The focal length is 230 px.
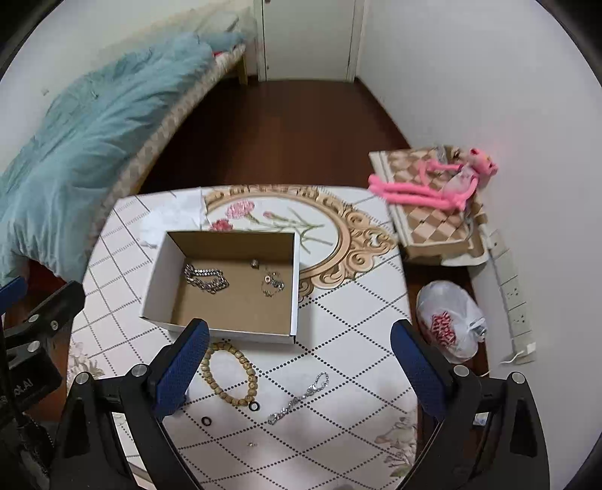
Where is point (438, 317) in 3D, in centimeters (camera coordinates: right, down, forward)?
(41.0, 18.1, 58.1)

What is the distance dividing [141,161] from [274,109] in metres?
1.234

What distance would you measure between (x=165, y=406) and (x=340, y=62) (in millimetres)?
2458

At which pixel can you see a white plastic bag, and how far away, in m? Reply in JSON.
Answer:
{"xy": [450, 320], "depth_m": 0.548}

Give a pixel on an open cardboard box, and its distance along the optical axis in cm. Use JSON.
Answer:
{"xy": [158, 287], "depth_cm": 25.3}

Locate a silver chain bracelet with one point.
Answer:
(206, 279)

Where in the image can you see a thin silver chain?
(299, 398)

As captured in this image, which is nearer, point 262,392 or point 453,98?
point 262,392

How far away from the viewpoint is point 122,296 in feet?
0.960

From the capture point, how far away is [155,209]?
1.215 feet

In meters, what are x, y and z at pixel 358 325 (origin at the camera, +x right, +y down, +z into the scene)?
(0.077, 0.089, 0.287)

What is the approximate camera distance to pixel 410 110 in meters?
1.003

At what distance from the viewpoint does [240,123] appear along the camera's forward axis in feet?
4.279

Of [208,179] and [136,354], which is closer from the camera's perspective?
[136,354]

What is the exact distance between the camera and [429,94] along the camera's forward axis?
2.566 ft

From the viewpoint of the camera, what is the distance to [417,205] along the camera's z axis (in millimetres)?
689

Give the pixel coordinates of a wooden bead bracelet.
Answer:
[228,373]

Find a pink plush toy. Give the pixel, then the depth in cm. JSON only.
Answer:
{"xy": [461, 182], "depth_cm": 60.2}

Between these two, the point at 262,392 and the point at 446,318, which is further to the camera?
the point at 446,318

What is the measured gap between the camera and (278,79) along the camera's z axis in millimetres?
1769

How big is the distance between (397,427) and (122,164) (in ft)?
2.487

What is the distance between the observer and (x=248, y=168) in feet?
3.529

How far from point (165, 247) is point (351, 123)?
1470 millimetres
